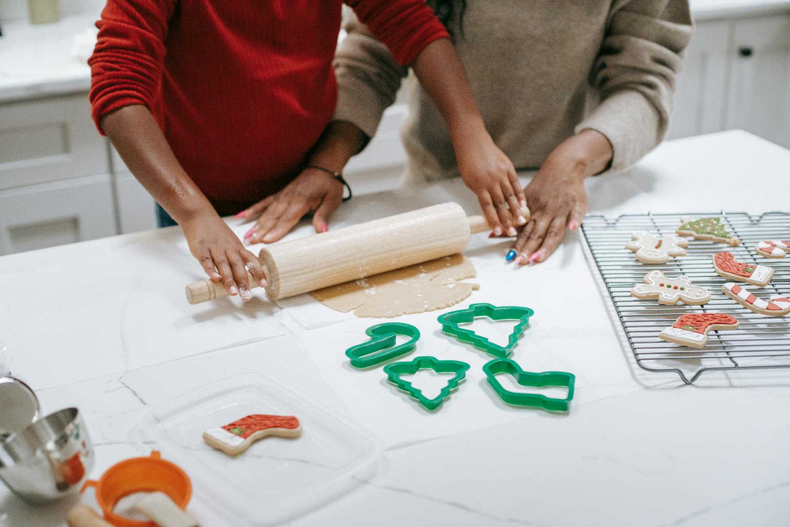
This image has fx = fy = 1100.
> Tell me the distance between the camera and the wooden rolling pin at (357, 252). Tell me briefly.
It's about 126 cm away.
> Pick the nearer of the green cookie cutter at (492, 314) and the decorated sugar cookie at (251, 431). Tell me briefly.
It looks like the decorated sugar cookie is nearer.
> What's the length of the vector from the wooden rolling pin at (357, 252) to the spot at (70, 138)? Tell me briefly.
About 81 cm.
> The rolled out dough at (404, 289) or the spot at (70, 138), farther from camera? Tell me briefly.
Farther: the spot at (70, 138)
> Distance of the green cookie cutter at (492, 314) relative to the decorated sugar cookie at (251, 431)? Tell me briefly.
They're about 31 cm apart.
